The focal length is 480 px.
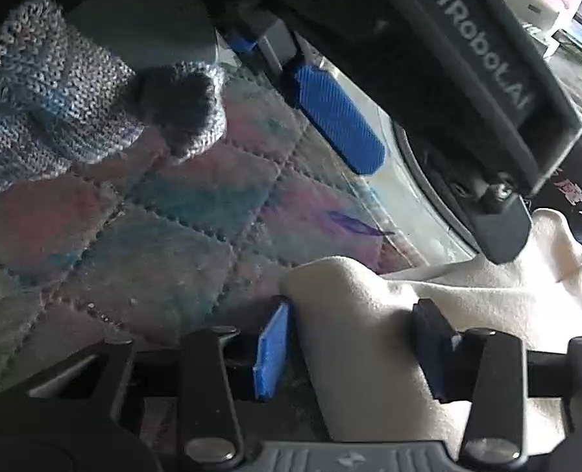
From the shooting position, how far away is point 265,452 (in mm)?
59

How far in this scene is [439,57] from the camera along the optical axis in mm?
72

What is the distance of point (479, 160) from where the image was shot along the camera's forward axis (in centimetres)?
9.1

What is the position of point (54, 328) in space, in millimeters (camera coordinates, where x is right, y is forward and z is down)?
(-82, 150, 33)

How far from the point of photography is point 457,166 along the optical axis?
100 mm

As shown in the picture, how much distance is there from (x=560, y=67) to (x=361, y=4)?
0.452 meters

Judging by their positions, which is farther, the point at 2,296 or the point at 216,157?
the point at 216,157

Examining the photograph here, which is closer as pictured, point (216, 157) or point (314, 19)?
point (314, 19)

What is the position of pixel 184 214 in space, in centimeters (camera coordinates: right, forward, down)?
(-4.3, 19.4, -0.8)

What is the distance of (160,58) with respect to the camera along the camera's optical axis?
3.82 inches

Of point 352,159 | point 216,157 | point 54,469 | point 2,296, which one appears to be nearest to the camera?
point 54,469

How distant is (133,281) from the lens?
0.169 meters

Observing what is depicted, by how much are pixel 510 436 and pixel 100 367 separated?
7.0 cm

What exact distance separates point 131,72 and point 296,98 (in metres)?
0.078

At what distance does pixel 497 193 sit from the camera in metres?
0.102

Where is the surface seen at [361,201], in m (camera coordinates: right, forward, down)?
(0.033, 0.224, -0.016)

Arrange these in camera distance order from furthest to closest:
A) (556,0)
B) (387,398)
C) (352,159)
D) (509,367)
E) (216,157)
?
(556,0) → (216,157) → (352,159) → (387,398) → (509,367)

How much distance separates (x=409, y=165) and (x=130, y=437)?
22.4 cm

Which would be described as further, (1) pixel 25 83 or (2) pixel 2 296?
(2) pixel 2 296

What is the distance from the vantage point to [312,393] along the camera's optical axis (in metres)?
0.153

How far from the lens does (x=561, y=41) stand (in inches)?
18.28

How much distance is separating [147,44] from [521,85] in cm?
7.6

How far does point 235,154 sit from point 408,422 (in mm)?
145
